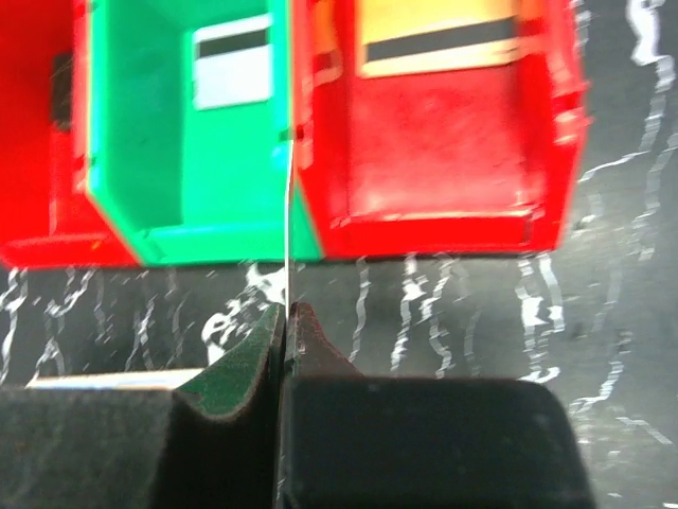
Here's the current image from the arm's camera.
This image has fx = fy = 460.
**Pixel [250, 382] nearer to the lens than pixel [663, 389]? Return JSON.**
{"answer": true}

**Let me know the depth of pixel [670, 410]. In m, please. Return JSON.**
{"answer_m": 0.241}

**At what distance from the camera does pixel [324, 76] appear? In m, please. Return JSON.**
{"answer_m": 0.243}

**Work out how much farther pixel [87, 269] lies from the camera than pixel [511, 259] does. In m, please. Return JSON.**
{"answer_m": 0.075}

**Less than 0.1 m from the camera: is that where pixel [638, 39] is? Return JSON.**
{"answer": false}

